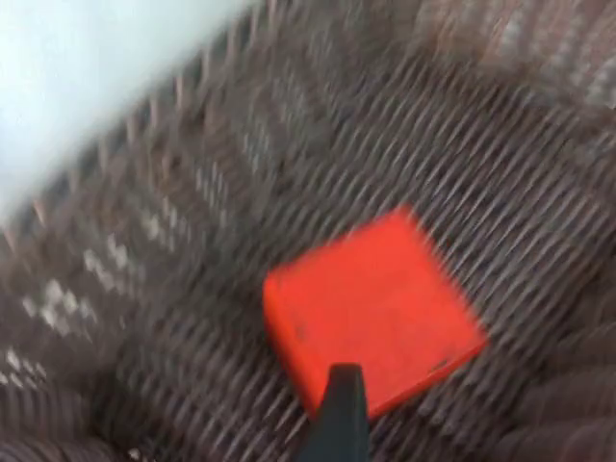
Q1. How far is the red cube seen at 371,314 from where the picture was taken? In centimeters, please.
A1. Its depth is about 18 cm.

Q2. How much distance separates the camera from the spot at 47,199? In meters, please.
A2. Looks like 0.18 m.

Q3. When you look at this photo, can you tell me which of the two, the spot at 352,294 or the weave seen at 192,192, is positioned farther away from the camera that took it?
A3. Farther: the weave seen at 192,192

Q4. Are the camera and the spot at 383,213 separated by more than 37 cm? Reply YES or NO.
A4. NO

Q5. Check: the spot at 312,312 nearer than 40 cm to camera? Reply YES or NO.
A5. YES

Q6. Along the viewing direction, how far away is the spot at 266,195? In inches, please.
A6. Its depth is about 10 in.

